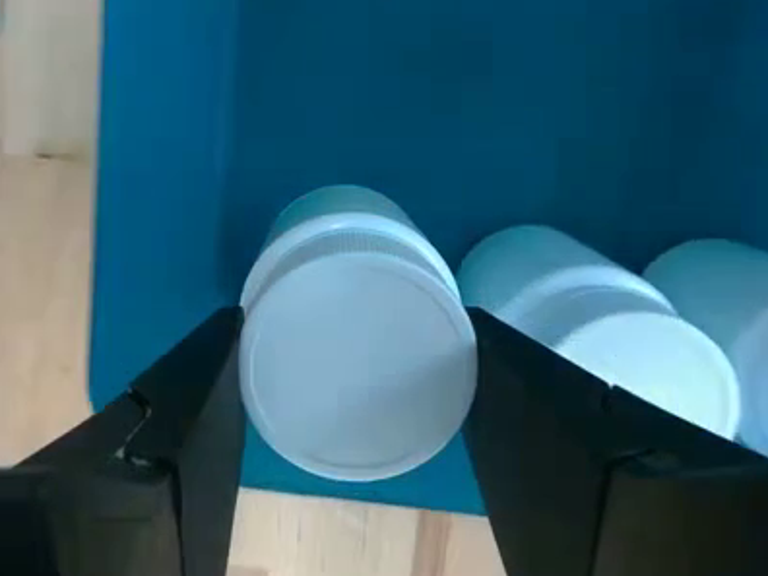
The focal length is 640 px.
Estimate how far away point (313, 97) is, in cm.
17.5
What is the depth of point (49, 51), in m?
0.180
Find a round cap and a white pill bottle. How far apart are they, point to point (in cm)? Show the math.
Round cap: at (264, 373), depth: about 9.5 cm
White pill bottle: at (353, 355), depth: about 9.5 cm
Offset in the image plane: about 1.4 cm
Depth offset = 9.5 - 9.5 = 0.0 cm
Distance = sqrt(offset in the image plane^2 + depth offset^2) = sqrt(1.4^2 + 0.0^2) = 1.4 cm
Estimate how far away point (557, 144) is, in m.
0.172
